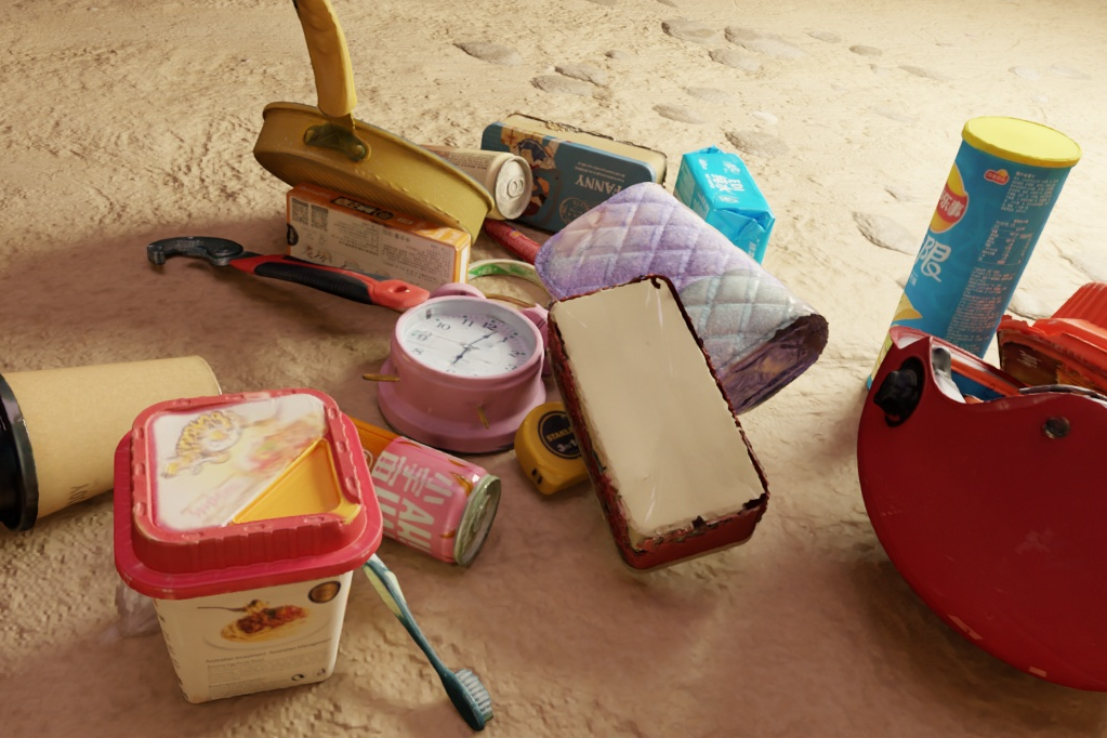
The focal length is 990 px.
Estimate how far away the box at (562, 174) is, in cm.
90.5
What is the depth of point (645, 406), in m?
0.553
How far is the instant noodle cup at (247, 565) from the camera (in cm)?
48.5
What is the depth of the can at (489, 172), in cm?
89.3
